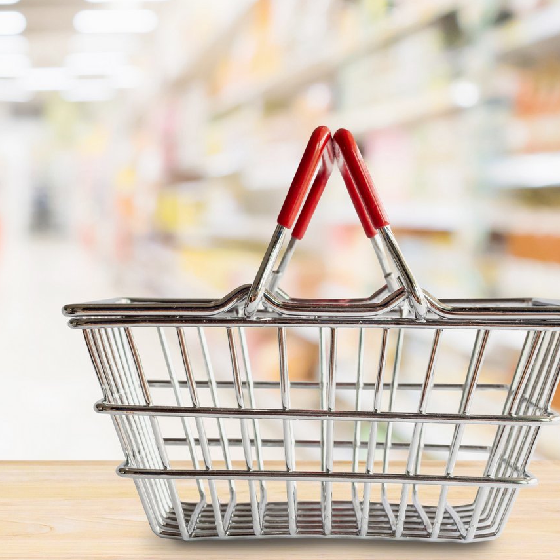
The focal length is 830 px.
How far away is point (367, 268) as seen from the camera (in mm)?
3406

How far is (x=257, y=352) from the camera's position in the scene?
182 inches

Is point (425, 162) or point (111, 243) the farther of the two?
point (111, 243)

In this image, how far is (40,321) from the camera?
7.81 m

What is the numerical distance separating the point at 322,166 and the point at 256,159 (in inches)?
157

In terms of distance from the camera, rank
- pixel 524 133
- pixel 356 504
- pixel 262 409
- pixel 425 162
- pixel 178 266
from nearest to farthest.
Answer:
1. pixel 262 409
2. pixel 356 504
3. pixel 524 133
4. pixel 425 162
5. pixel 178 266

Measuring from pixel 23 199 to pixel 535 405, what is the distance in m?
26.1

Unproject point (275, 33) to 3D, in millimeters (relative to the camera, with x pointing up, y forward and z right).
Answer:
(1354, 4492, -25)

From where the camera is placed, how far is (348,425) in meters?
3.69

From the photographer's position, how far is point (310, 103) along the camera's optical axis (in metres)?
4.17

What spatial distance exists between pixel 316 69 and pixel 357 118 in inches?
25.0

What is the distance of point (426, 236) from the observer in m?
3.16

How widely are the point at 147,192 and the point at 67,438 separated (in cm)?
524

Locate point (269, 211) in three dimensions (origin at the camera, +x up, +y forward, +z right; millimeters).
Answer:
(450, 5386, -69)

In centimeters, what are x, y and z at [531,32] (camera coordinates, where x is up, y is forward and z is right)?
(69, 232, 70)

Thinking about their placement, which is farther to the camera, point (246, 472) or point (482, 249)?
point (482, 249)

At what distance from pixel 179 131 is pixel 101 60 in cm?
1119

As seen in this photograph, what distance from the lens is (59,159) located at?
25509 millimetres

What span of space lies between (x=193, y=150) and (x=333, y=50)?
320cm

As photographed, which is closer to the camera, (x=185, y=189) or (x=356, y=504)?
(x=356, y=504)

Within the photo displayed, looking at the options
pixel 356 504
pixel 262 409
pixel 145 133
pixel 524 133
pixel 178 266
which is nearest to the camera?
pixel 262 409

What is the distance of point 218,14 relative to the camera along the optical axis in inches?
246

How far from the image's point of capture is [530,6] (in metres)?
2.46
